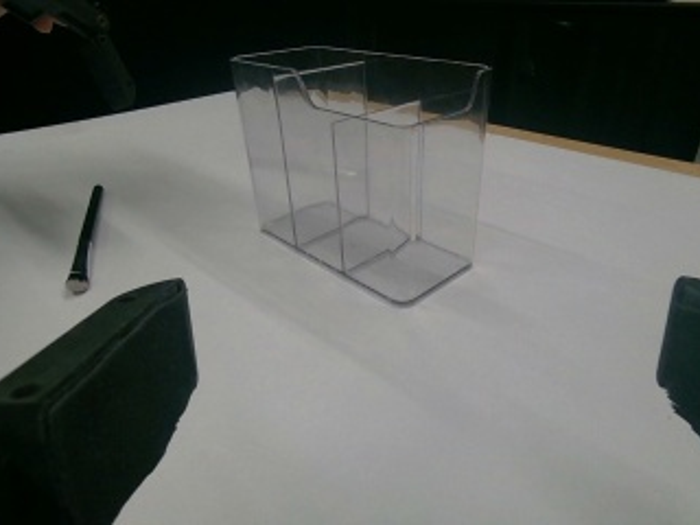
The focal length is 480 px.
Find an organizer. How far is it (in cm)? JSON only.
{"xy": [364, 121], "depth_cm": 19.1}
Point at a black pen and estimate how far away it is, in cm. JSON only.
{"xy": [77, 278], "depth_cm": 24.0}
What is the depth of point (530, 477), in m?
0.147
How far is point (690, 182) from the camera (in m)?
0.360
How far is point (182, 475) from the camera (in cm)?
14.9
